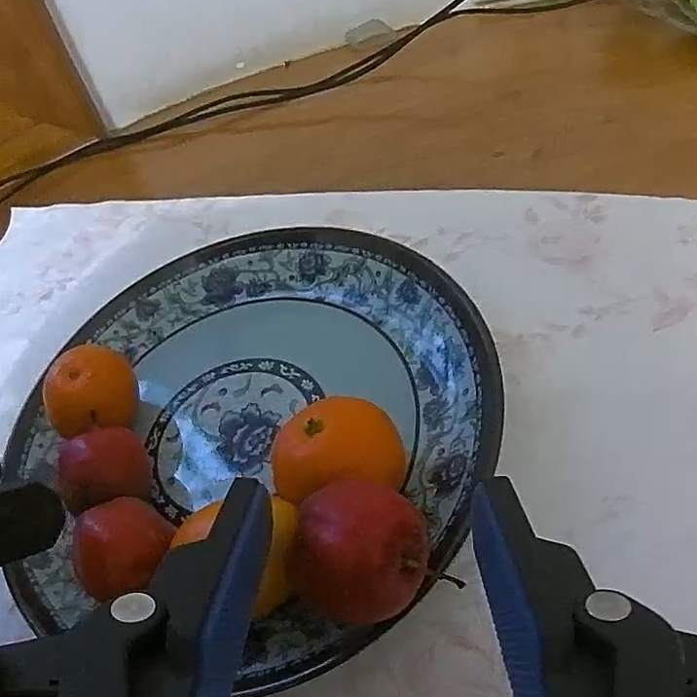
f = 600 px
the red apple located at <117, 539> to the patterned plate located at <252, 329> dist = 10.1 centimeters
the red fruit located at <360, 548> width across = 2.9 centimeters
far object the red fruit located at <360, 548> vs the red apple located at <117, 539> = The red apple
